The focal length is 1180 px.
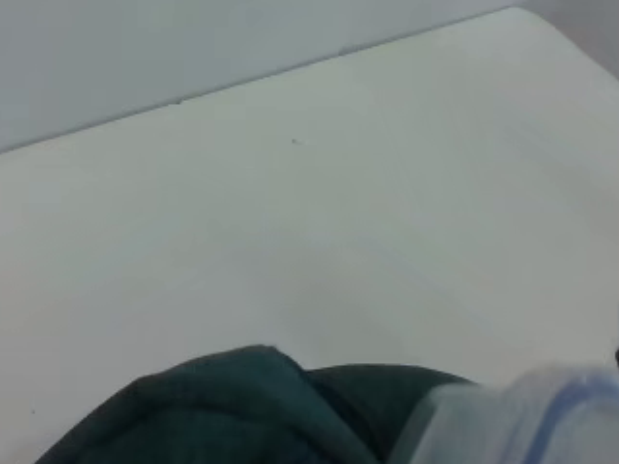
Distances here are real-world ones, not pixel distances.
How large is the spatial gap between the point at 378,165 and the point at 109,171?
0.550 feet

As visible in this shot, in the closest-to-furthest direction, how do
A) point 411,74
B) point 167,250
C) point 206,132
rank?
point 167,250, point 206,132, point 411,74

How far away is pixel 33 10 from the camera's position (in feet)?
1.463

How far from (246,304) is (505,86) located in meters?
0.326

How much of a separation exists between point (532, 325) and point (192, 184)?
0.619ft

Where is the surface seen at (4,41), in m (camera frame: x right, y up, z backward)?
(-0.118, 0.074, -0.448)

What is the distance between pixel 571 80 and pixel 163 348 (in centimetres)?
45.0

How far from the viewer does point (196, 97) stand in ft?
1.991

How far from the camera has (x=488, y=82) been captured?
2.531 feet

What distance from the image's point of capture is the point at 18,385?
432 millimetres

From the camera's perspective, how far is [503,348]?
58.5 cm

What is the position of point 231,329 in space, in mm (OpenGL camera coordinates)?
(-34, -42, -505)

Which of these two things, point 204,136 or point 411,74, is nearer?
point 204,136

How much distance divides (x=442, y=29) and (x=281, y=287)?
313 millimetres

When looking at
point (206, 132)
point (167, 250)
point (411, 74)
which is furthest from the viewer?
point (411, 74)

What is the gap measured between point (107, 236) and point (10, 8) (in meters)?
0.116

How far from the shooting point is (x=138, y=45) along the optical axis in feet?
1.719

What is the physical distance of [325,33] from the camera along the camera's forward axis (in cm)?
66.1

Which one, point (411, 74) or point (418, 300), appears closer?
point (418, 300)

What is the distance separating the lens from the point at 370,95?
0.691 metres

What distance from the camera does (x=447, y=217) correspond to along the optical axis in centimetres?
64.2

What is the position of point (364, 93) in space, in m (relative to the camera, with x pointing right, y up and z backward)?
(0.032, 0.081, -0.689)
